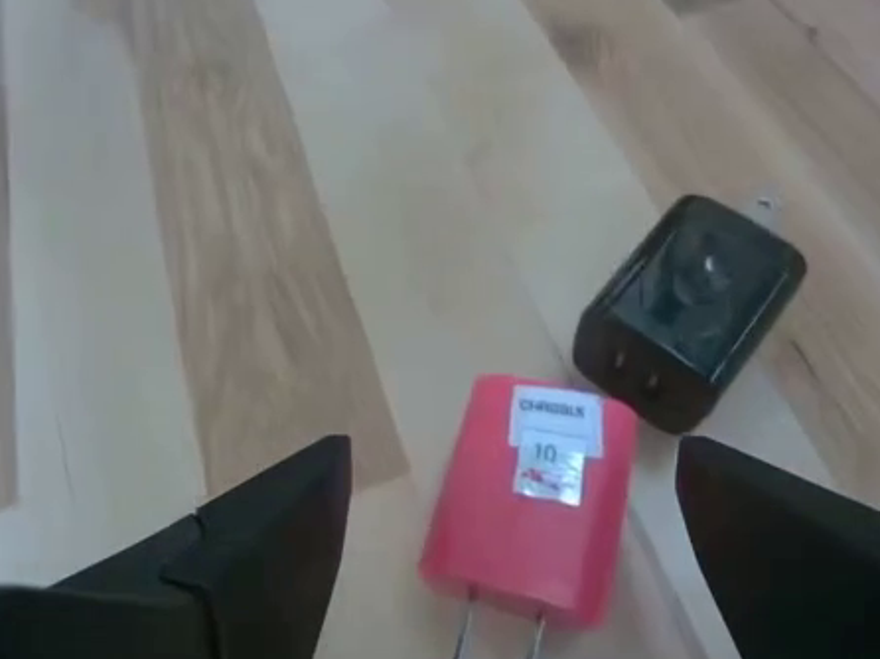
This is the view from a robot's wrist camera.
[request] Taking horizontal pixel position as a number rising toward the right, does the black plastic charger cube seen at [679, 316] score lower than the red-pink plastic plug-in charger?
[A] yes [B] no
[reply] B
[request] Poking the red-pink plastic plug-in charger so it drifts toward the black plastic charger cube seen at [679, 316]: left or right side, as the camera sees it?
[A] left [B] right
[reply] A
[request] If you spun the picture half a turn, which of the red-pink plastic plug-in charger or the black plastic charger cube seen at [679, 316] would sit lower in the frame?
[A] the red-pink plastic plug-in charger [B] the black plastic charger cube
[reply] B
